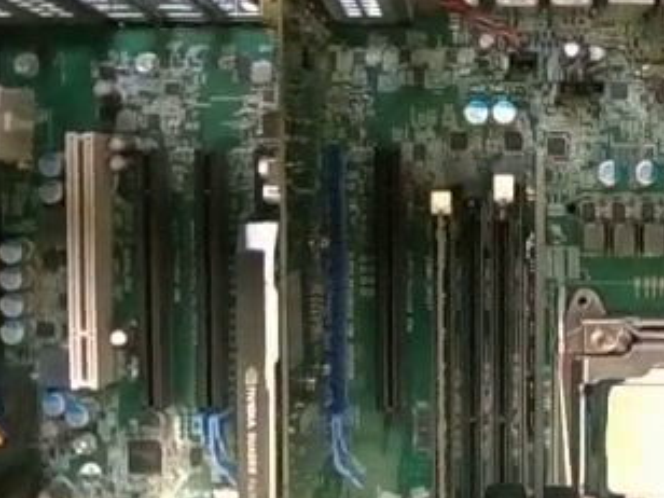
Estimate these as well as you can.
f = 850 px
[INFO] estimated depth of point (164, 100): 30.7 cm.
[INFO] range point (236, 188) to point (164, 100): 4.0 cm.
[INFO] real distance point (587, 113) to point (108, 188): 16.6 cm.
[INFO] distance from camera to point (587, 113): 28.4 cm.
